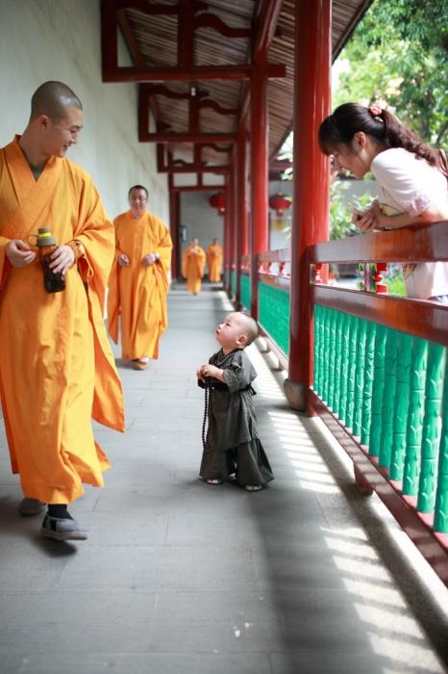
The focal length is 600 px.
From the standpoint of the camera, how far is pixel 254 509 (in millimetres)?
2236

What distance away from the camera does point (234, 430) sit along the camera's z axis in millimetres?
2418

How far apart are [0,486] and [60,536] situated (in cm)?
65

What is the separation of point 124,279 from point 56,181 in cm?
328

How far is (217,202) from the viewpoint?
22984mm

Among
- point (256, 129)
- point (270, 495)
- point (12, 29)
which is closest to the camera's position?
point (270, 495)

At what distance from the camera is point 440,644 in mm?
1447

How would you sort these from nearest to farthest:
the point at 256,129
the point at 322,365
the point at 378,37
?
the point at 322,365
the point at 256,129
the point at 378,37

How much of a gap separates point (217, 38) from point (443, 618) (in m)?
8.86

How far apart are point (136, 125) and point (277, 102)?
2788 mm

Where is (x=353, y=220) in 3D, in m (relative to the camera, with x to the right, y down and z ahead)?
(0.44, -0.40, 2.07)

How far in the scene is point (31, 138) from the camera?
6.59 feet

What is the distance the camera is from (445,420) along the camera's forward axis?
1.48 metres

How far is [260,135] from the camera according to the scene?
7730 millimetres

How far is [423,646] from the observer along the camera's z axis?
1.44 metres

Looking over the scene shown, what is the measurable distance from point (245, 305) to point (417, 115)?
18.4ft

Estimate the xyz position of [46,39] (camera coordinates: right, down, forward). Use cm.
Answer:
(-150, -252, 511)

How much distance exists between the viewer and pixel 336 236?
12180 millimetres

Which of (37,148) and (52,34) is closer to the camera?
(37,148)

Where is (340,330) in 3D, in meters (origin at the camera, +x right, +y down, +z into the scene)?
(0.54, -0.03, 2.79)

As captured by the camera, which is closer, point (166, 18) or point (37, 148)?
point (37, 148)

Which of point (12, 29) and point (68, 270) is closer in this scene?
point (68, 270)

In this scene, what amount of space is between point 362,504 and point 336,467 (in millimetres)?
412
